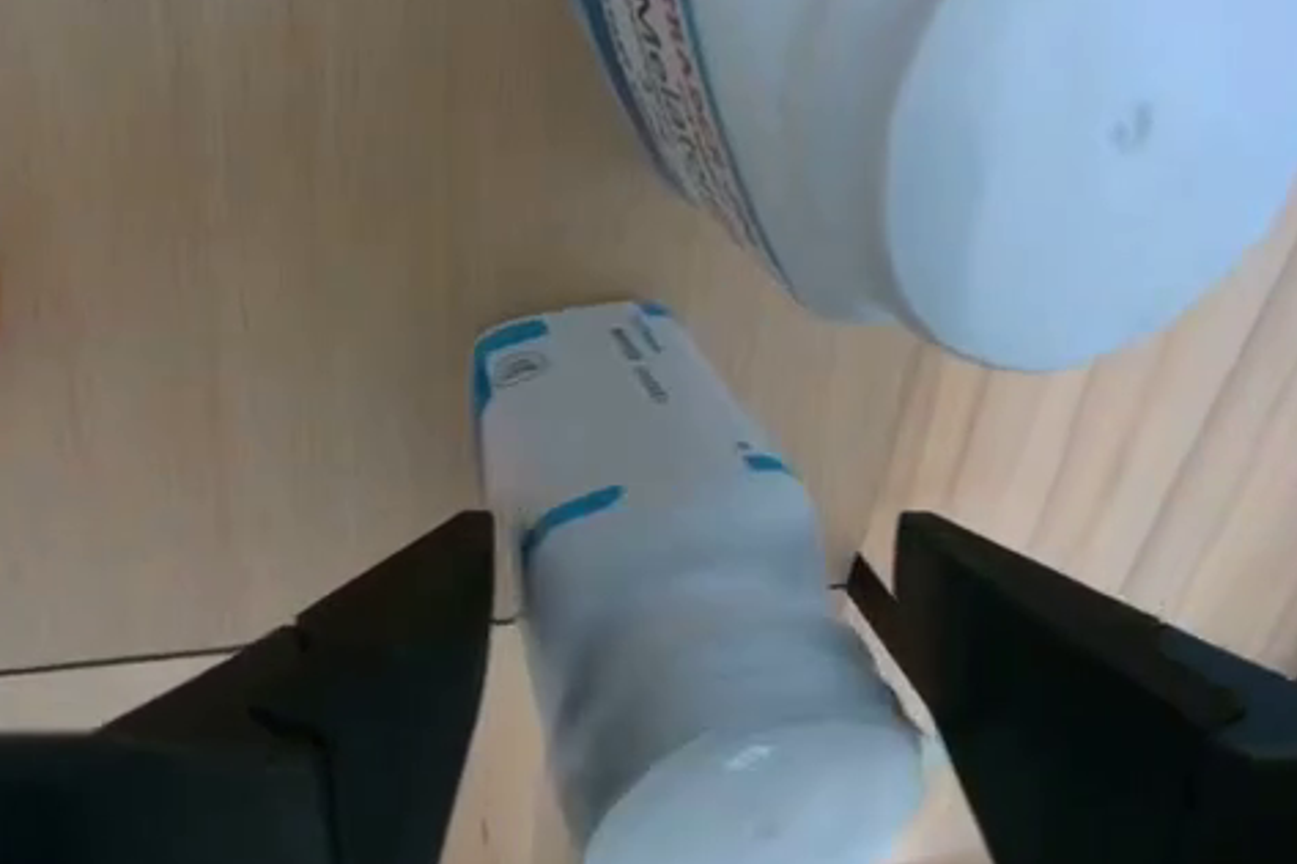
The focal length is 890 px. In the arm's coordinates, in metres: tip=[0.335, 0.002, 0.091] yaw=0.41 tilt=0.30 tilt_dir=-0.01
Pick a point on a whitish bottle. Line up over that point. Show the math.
Whitish bottle: pixel (656, 552)
Going straight down, the gripper lands at: (711, 544)
Gap right in the image ≈ -0.010 m
Gap up in the image ≈ 0.008 m
Image right, in the arm's axes = (cos(yaw), sin(yaw)) = (cos(0.41), sin(0.41)) = (0.917, 0.399)
Image up, in the arm's axes = (-sin(yaw), cos(yaw)) = (-0.399, 0.917)
Move = gap right * image right + gap up * image up = -0.010 * (0.917, 0.399) + 0.008 * (-0.399, 0.917) = (-0.012, 0.003) m
Target = tip + move = (0.335, 0.002) + (-0.012, 0.003) = (0.323, 0.005) m
Length of the move = sqrt((-0.012)^2 + 0.003^2) = 0.012 m
Lined up already (within 0.02 m)? 0.012 < 0.02, so yes
